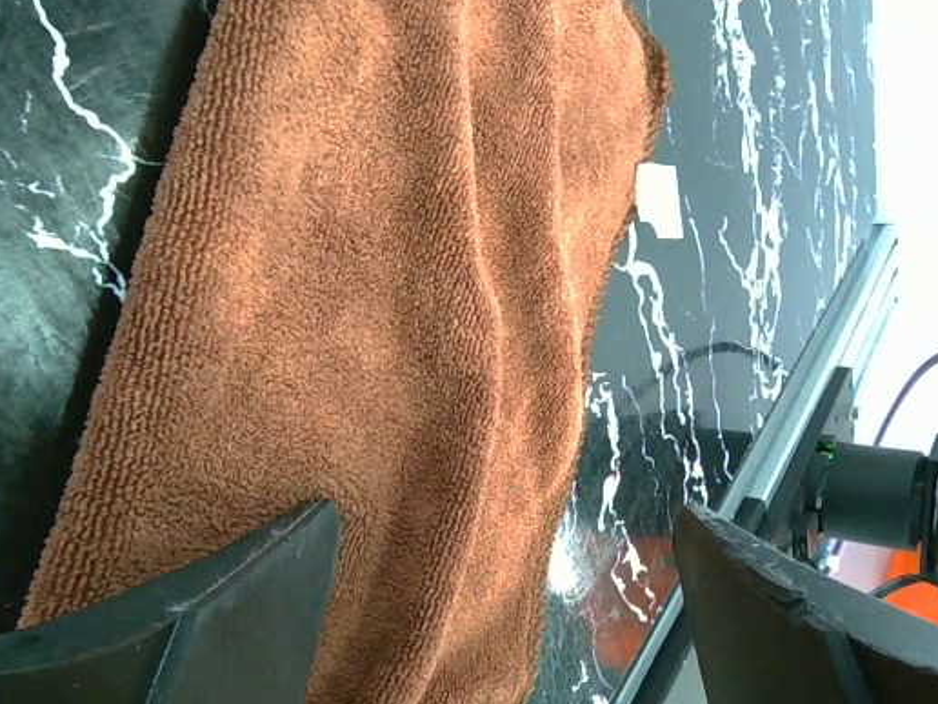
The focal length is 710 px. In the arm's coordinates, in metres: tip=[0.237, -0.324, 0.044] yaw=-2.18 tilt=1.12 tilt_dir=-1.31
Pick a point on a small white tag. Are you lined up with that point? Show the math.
Small white tag: pixel (657, 201)
Where the gripper would land if it went straight down: (433, 512)
Gap right in the picture ~ 0.136 m
Gap up in the picture ~ 0.095 m
Picture right, in the arm's axes = (cos(yaw), sin(yaw)) = (cos(-2.18), sin(-2.18)) = (-0.572, -0.820)
Picture up, in the arm's axes = (-sin(yaw), cos(yaw)) = (0.820, -0.572)
Move = gap right * picture right + gap up * picture up = 0.136 * (-0.572, -0.820) + 0.095 * (0.820, -0.572) = (0.000, -0.166) m
Target = tip + move = (0.237, -0.324) + (0.000, -0.166) = (0.237, -0.490) m
Length of the move = sqrt(0.000**2 + (-0.166)**2) = 0.166 m
Lined up (within 0.02 m)? 0.166 >= 0.02, so no
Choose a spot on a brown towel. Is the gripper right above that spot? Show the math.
Brown towel: pixel (397, 186)
Where the gripper would land if it went straight down: (433, 512)
Gap right in the picture ~ -0.005 m
Gap up in the picture ~ 0.072 m
Picture right, in the arm's axes = (cos(yaw), sin(yaw)) = (cos(-2.18), sin(-2.18)) = (-0.572, -0.820)
Picture up, in the arm's axes = (-sin(yaw), cos(yaw)) = (0.820, -0.572)
Move = gap right * picture right + gap up * picture up = -0.005 * (-0.572, -0.820) + 0.072 * (0.820, -0.572) = (0.062, -0.037) m
Target = tip + move = (0.237, -0.324) + (0.062, -0.037) = (0.299, -0.361) m
Length of the move = sqrt(0.062**2 + (-0.037)**2) = 0.072 m
Lined up (within 0.02 m)? 0.072 >= 0.02, so no
